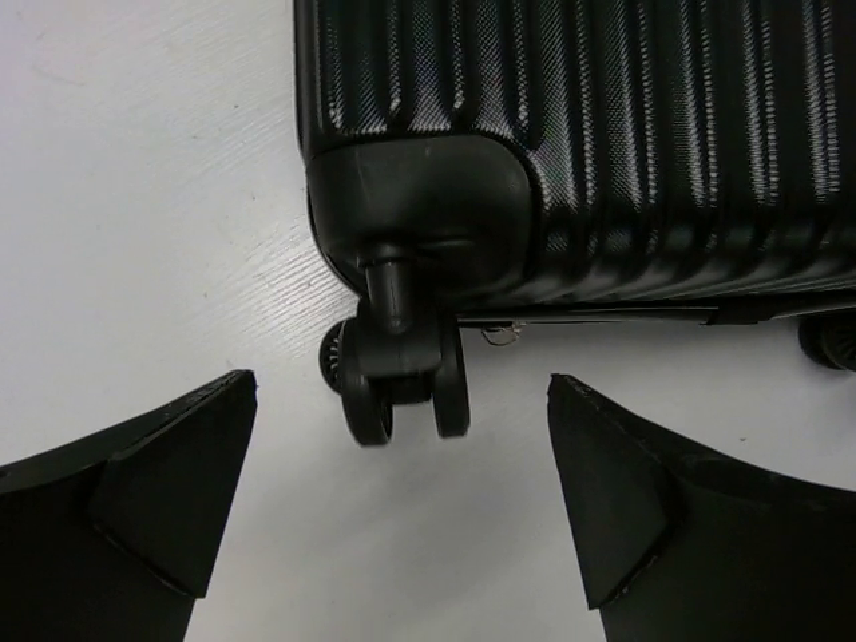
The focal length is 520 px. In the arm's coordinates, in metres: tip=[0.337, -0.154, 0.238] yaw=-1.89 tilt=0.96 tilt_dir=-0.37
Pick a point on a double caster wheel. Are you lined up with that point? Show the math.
Double caster wheel: at (369, 400)
Where the gripper would land if lowered straight down: (399, 379)
Gap right in the picture ~ -0.010 m
Gap up in the picture ~ -0.009 m
Picture right, in the arm's axes = (cos(yaw), sin(yaw)) = (cos(-1.89), sin(-1.89)) = (-0.314, -0.949)
Picture up, in the arm's axes = (-sin(yaw), cos(yaw)) = (0.949, -0.314)
Move = gap right * picture right + gap up * picture up = -0.010 * (-0.314, -0.949) + (-0.009) * (0.949, -0.314) = (-0.005, 0.012) m
Target = tip + move = (0.337, -0.154) + (-0.005, 0.012) = (0.332, -0.142) m
Length of the move = sqrt((-0.005)**2 + 0.012**2) = 0.013 m
Lined up (within 0.02 m)? 0.013 < 0.02, so yes
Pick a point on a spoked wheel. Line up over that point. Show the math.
Spoked wheel: at (450, 380)
Where the gripper would land if lowered straight down: (399, 379)
Gap right in the picture ~ 0.020 m
Gap up in the picture ~ -0.001 m
Picture right, in the arm's axes = (cos(yaw), sin(yaw)) = (cos(-1.89), sin(-1.89)) = (-0.314, -0.949)
Picture up, in the arm's axes = (-sin(yaw), cos(yaw)) = (0.949, -0.314)
Move = gap right * picture right + gap up * picture up = 0.020 * (-0.314, -0.949) + (-0.001) * (0.949, -0.314) = (-0.007, -0.019) m
Target = tip + move = (0.337, -0.154) + (-0.007, -0.019) = (0.330, -0.173) m
Length of the move = sqrt((-0.007)**2 + (-0.019)**2) = 0.02025 m
Lined up already (within 0.02 m)? 0.02025 >= 0.02, so no
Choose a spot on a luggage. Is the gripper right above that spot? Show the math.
Luggage: at (524, 161)
Where the gripper would land if lowered straight down: (399, 379)
Gap right in the picture ~ 0.041 m
Gap up in the picture ~ 0.071 m
Picture right, in the arm's axes = (cos(yaw), sin(yaw)) = (cos(-1.89), sin(-1.89)) = (-0.314, -0.949)
Picture up, in the arm's axes = (-sin(yaw), cos(yaw)) = (0.949, -0.314)
Move = gap right * picture right + gap up * picture up = 0.041 * (-0.314, -0.949) + 0.071 * (0.949, -0.314) = (0.055, -0.061) m
Target = tip + move = (0.337, -0.154) + (0.055, -0.061) = (0.392, -0.215) m
Length of the move = sqrt(0.055**2 + (-0.061)**2) = 0.082 m
Lined up (within 0.02 m)? 0.082 >= 0.02, so no
